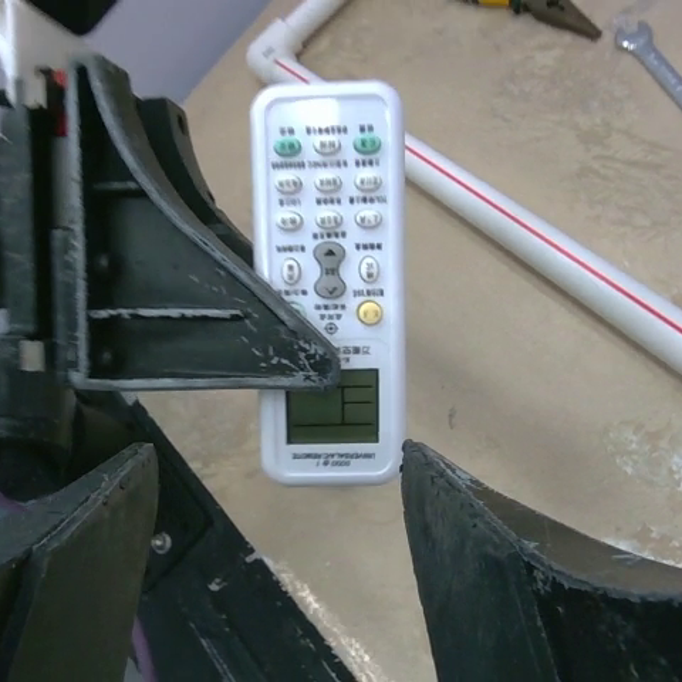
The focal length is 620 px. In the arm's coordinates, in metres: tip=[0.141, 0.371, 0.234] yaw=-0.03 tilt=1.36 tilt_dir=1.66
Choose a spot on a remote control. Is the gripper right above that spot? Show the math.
Remote control: pixel (328, 134)
Spot straight below the gripper: (487, 581)
Offset right in the image ~ 0.018 m, after correcting for the viewing angle (in raw pixels, the point is left of the landing spot)
Offset up in the image ~ 0.104 m
Image right, in the arm's axes = (cos(yaw), sin(yaw)) = (cos(-0.03), sin(-0.03)) = (1.000, -0.030)
Image up, in the arm's axes = (-sin(yaw), cos(yaw)) = (0.030, 1.000)
Move = offset right * image right + offset up * image up = 0.018 * (1.000, -0.030) + 0.104 * (0.030, 1.000) = (0.021, 0.103) m
Goal = tip + move = (0.141, 0.371) + (0.021, 0.103) = (0.162, 0.474) m
Length of the move = sqrt(0.021**2 + 0.103**2) = 0.105 m
Lined up (within 0.02 m)? 0.105 >= 0.02, so no
